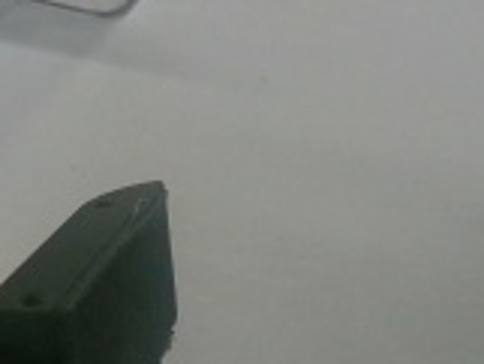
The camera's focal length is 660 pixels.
How far is pixel x=34, y=233 from where the picture was taken?
A) 3 centimetres
B) 10 centimetres
C) 5 centimetres
D) 20 centimetres
Answer: D)
Could you figure out which of pixel x=296, y=326 and pixel x=7, y=10 is farther away?
A) pixel x=7, y=10
B) pixel x=296, y=326
Answer: A)
i need the depth for pixel x=328, y=230
A) 9 centimetres
B) 19 centimetres
C) 39 centimetres
D) 83 centimetres
Answer: B)
How far is pixel x=383, y=223 from me, looking through this camera?
A) 36 centimetres
B) 18 centimetres
C) 9 centimetres
D) 5 centimetres
Answer: B)
